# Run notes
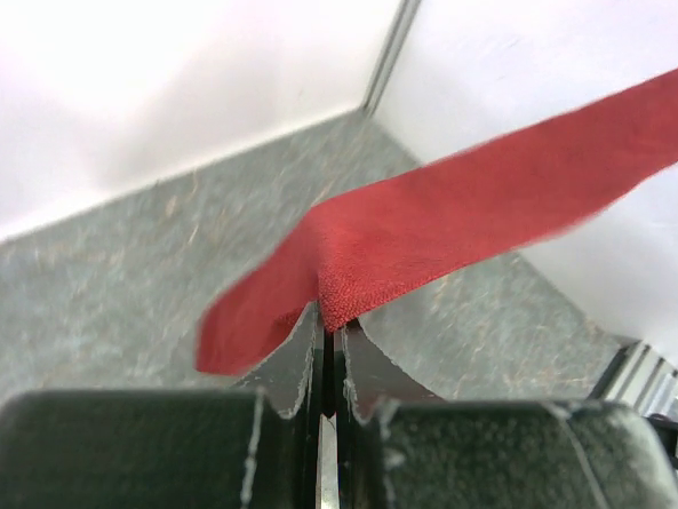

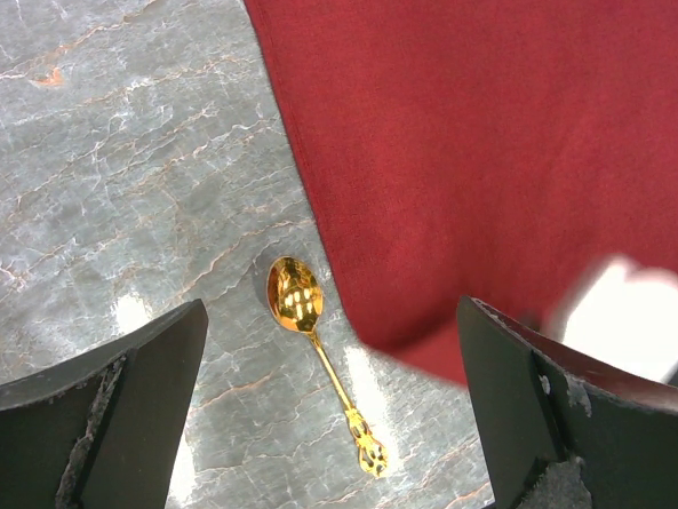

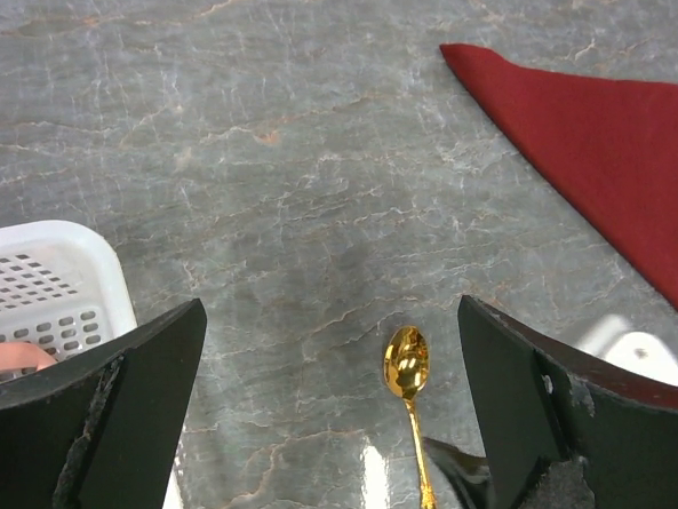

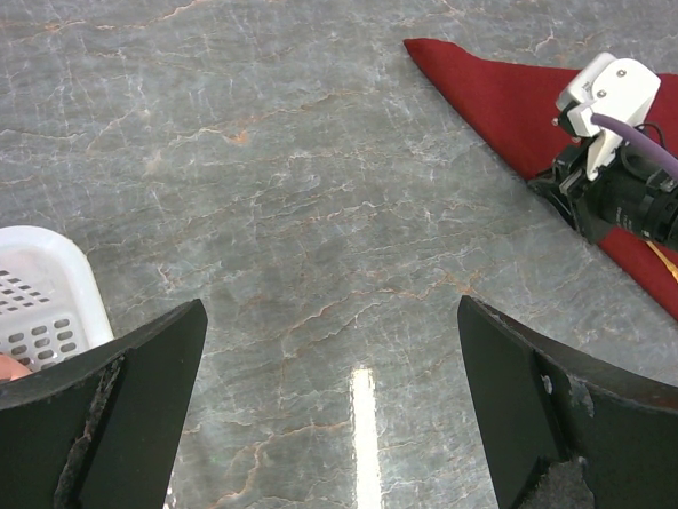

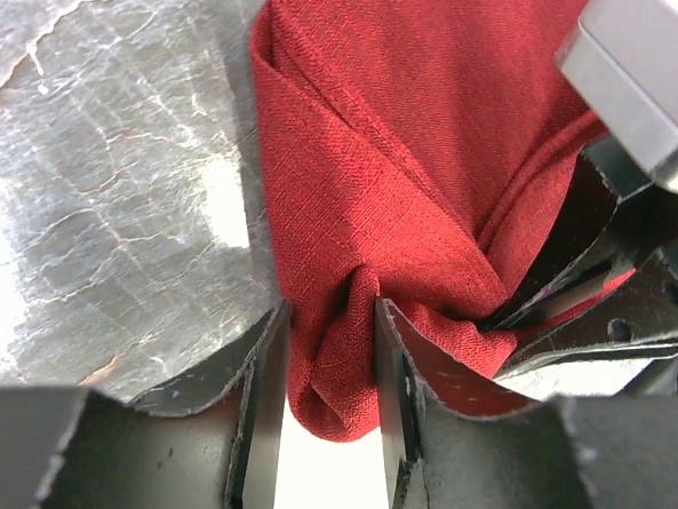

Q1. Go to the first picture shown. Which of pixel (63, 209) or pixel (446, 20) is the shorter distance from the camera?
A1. pixel (63, 209)

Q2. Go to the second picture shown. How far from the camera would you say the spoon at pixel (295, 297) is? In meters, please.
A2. about 0.328 metres

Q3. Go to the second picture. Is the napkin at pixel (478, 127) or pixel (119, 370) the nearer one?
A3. pixel (119, 370)

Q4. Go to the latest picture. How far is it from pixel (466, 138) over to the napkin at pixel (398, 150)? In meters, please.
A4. about 0.064 metres

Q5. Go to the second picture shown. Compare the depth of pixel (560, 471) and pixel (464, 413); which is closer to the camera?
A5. pixel (560, 471)

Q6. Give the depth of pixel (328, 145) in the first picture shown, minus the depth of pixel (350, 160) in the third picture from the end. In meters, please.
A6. 0.478 metres

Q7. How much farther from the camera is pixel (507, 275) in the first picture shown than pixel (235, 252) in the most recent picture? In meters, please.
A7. 0.674 metres

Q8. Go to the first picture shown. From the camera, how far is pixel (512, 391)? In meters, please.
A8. about 0.687 metres

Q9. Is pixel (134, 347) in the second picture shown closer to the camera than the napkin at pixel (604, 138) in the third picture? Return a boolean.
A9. true

